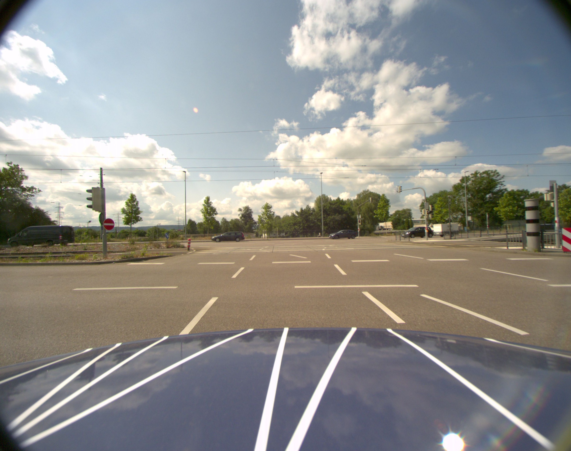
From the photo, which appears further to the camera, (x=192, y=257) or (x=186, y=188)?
(x=186, y=188)

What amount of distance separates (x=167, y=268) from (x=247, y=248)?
8.30 m

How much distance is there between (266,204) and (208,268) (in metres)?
31.6

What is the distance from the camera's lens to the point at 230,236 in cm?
2929

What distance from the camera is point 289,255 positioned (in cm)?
1098

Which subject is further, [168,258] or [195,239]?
[195,239]

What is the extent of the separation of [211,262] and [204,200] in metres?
30.7

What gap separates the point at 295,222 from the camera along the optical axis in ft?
237

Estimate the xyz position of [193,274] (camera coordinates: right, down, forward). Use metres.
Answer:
(-3.25, 1.64, 6.97)

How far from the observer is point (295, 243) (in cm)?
1697

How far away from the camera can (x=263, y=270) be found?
24.3 feet

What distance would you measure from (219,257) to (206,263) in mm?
1683

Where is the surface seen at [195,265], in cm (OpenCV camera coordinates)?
(-390, 162, 858)

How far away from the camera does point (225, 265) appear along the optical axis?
8643mm

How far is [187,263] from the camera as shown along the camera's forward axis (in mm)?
9195

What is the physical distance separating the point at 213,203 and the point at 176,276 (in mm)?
33134

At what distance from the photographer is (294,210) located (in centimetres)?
6769

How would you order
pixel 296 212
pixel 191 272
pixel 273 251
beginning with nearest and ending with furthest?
pixel 191 272
pixel 273 251
pixel 296 212

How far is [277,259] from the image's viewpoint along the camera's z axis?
995 cm

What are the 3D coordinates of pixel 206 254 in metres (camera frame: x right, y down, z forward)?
(-4.86, 1.63, 12.18)

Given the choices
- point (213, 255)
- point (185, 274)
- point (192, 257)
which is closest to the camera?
point (185, 274)

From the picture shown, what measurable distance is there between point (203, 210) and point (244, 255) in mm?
29371

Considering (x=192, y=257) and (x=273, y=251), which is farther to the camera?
(x=273, y=251)
